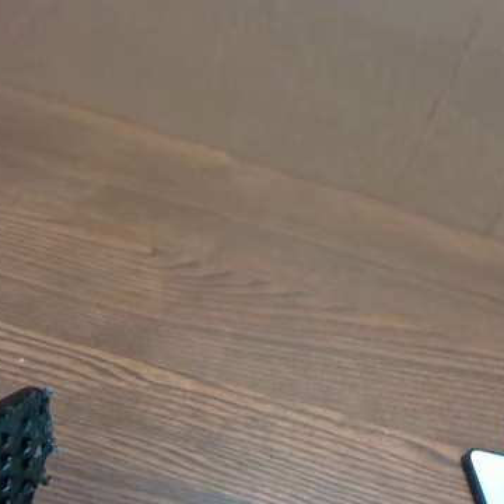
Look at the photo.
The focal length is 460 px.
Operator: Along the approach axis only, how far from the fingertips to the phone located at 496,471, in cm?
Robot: 12.8 cm
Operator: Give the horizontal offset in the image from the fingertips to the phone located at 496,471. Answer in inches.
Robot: right by 5.7 in
